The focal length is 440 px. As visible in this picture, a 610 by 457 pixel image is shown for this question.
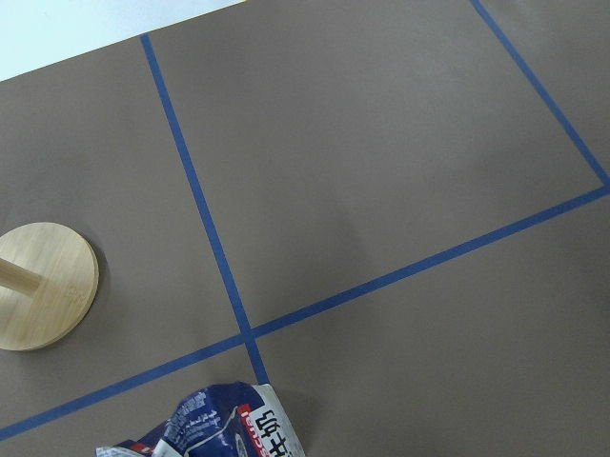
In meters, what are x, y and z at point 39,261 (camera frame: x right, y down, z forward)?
(-0.261, 0.030, 0.434)

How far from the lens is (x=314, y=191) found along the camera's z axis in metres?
0.463

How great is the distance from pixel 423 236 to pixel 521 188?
0.381ft

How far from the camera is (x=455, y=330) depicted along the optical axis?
409mm

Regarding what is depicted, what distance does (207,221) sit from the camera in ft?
1.496

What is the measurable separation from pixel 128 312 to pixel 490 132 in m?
0.417

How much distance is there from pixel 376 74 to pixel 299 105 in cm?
9.7

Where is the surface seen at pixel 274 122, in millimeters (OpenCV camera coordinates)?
(-35, -121, 494)

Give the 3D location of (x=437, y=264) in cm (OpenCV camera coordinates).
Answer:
(12.9, 3.2, 43.1)

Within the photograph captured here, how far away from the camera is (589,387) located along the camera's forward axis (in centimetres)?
38.8

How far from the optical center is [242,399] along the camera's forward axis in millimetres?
262

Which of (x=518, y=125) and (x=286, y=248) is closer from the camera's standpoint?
(x=286, y=248)

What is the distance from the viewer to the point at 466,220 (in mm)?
446

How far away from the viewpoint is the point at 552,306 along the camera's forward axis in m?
0.414

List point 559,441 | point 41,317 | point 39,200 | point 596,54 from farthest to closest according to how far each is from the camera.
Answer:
1. point 596,54
2. point 39,200
3. point 41,317
4. point 559,441

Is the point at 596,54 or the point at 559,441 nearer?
the point at 559,441

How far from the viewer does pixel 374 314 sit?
0.417 metres

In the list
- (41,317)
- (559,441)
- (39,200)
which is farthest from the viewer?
(39,200)

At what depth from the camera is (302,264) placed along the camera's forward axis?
437 millimetres

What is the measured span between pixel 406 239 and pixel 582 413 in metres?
0.213

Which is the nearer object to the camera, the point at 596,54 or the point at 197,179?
the point at 197,179

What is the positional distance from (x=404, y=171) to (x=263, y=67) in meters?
0.209

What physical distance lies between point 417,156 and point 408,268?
0.124 m
